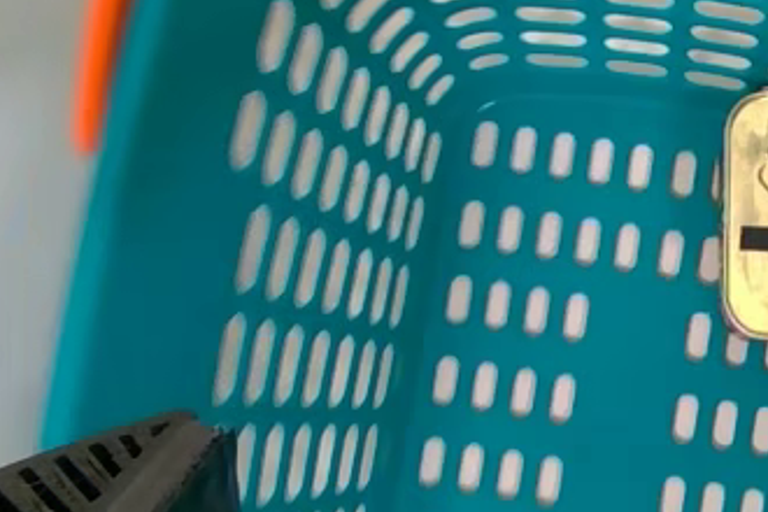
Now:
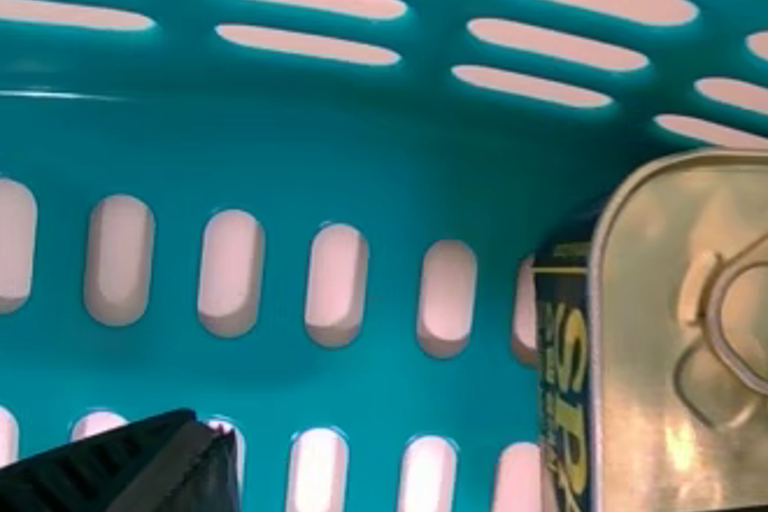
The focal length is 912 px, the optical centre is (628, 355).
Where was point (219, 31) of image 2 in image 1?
[606, 64]
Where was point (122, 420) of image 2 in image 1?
[557, 217]
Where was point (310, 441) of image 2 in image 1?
[624, 230]
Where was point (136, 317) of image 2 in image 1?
[565, 178]
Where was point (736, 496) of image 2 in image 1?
out of view
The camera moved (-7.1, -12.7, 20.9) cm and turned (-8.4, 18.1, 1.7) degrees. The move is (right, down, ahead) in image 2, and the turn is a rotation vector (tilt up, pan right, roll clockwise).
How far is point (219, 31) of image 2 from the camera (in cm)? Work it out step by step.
Same point in image 1: (606, 64)
Lens distortion: small
Without the rotation = (606, 64) rotated by (8.4, -18.1, -1.7) degrees = (281, -112)
Parallax in y = -112 - 31 = -143 px
Pixels from centre = -112 - 355 = -467 px
Depth = (focal length · move down - pixels from centre · move ahead) / parallax = (912 · (-12.7) - (-467) · 20.9) / (-143) = (-11582.4 - (-9760.3)) / (-143) = -1822.1 / (-143) = 12.7 cm
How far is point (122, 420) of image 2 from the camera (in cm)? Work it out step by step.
Same point in image 1: (557, 217)
Lens distortion: small
Without the rotation = (557, 217) rotated by (8.4, -18.1, -1.7) degrees = (233, 65)
Parallax in y = 65 - 420 = -355 px
Pixels from centre = 65 - 355 = -290 px
Depth = (focal length · move down - pixels from centre · move ahead) / parallax = (912 · (-12.7) - (-290) · 20.9) / (-355) = (-11582.4 - (-6061)) / (-355) = -5521.4 / (-355) = 15.6 cm
